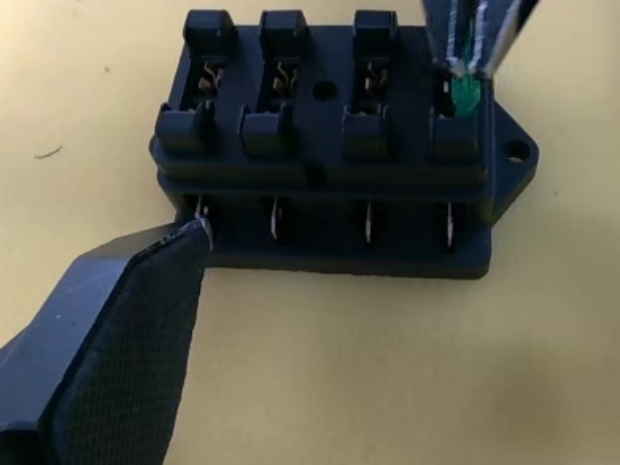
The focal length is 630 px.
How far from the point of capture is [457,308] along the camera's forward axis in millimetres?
125

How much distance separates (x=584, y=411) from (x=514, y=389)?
0.50 inches

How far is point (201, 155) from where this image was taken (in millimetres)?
118

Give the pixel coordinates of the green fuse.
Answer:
[465,96]

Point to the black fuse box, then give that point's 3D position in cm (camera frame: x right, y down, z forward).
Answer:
(331,152), at (0.4, -1.5, 11.3)

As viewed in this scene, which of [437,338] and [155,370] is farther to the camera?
[437,338]

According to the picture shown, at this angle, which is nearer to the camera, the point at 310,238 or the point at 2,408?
the point at 2,408

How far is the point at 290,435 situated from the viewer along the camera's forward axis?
4.79 inches

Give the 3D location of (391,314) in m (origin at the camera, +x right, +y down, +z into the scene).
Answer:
(0.017, 0.016, 0.127)

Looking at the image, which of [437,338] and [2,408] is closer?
[2,408]

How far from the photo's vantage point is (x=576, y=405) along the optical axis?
0.366 ft

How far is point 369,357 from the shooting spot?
12.5cm

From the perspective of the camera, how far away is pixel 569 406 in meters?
0.112

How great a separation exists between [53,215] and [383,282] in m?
0.078

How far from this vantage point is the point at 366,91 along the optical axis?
0.393 feet

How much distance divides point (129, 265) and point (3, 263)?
0.083 meters

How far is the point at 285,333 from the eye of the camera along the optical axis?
0.426ft

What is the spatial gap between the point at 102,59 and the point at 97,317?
0.117 meters

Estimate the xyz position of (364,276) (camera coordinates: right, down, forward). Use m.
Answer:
(0.011, 0.009, 0.130)
